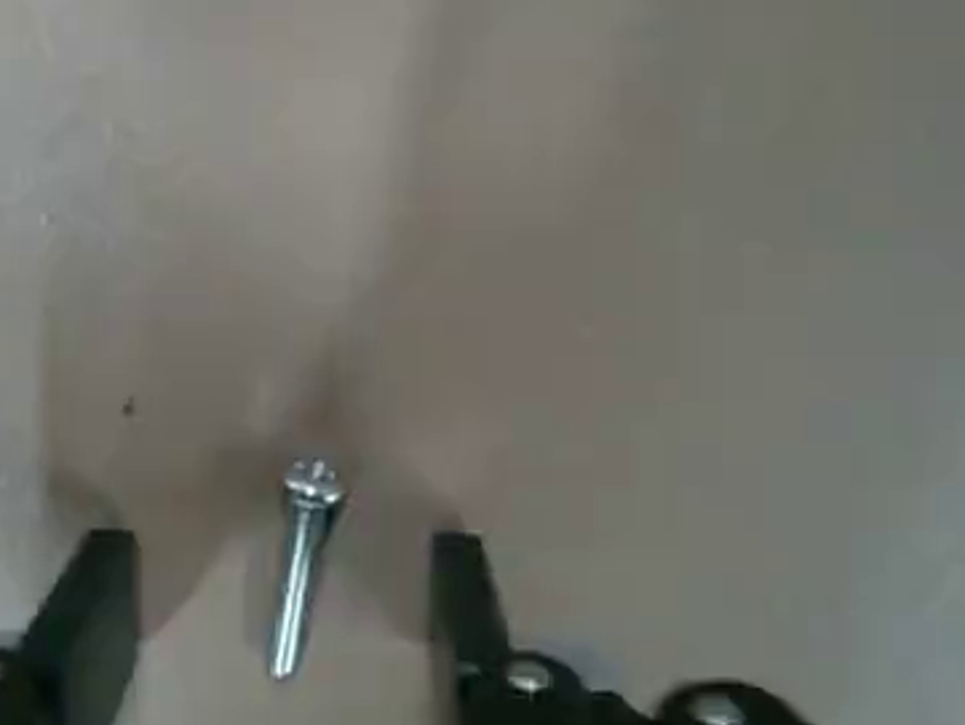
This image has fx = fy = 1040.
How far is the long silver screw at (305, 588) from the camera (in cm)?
16.7
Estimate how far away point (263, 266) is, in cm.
15.0
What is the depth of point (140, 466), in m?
0.15
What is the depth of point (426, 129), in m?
0.15
